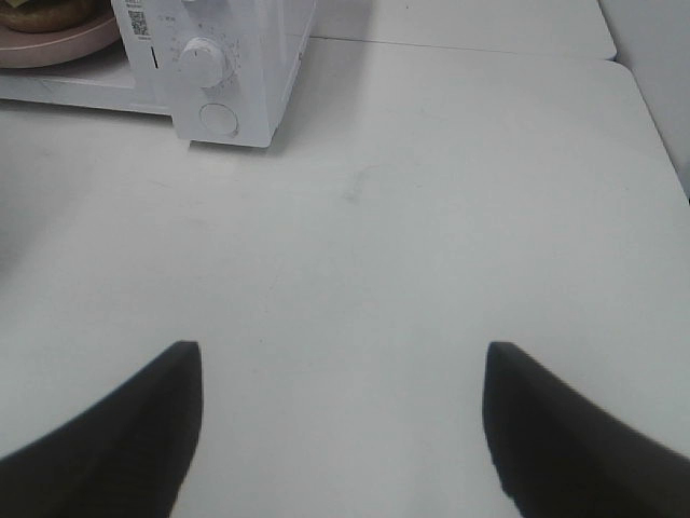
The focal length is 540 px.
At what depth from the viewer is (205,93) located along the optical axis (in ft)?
1.592

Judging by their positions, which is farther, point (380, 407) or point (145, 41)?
point (145, 41)

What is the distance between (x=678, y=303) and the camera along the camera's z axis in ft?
1.426

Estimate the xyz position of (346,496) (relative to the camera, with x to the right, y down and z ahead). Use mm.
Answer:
(1, 158, 330)

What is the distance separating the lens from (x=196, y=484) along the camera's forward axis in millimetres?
335

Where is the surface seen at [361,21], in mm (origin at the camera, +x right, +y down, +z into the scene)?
(22, -291, 726)

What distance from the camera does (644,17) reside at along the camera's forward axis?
0.650m

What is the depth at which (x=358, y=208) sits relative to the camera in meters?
0.495

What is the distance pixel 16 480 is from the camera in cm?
6.6

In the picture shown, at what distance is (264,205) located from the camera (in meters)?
0.495

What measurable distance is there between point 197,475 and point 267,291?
14.3 cm

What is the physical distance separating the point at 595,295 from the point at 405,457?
209mm

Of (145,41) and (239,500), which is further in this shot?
(145,41)

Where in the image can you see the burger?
(43,14)

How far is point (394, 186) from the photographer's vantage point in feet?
1.693

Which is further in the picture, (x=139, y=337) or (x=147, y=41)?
(x=147, y=41)

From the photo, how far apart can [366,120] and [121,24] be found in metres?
0.253

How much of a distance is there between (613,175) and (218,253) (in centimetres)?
38.9
